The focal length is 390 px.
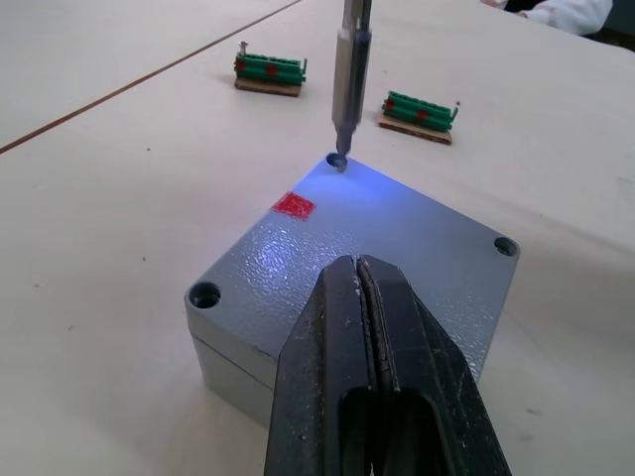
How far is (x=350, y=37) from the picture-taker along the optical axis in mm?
109

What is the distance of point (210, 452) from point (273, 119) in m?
0.195

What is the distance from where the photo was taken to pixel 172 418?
5.03 inches

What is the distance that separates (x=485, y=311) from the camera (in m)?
0.109

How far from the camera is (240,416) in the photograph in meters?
0.132

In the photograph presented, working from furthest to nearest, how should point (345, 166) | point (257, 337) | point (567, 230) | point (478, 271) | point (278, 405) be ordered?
1. point (567, 230)
2. point (345, 166)
3. point (478, 271)
4. point (257, 337)
5. point (278, 405)

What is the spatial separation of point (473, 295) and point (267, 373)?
0.062 meters

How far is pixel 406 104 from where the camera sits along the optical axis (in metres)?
0.264

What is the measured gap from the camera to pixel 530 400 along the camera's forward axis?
0.151 metres

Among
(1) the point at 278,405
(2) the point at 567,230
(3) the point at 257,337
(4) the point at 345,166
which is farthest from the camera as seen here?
(2) the point at 567,230

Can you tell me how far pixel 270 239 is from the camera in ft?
0.386

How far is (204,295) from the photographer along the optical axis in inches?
4.12

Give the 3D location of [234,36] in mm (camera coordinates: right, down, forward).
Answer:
(-69, -167, 322)

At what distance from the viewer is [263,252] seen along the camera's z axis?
11.4 centimetres

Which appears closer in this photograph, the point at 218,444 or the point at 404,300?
the point at 404,300

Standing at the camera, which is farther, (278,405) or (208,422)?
(208,422)

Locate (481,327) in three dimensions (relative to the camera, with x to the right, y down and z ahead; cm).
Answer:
(4.4, 2.4, 10.6)

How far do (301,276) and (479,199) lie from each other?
162 mm

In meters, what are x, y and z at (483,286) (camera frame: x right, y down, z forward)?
(0.049, 0.014, 0.115)

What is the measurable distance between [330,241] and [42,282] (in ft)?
0.389

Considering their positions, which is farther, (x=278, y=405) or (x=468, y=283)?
(x=468, y=283)

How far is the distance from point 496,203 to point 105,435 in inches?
8.71

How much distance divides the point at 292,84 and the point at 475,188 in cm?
14.5
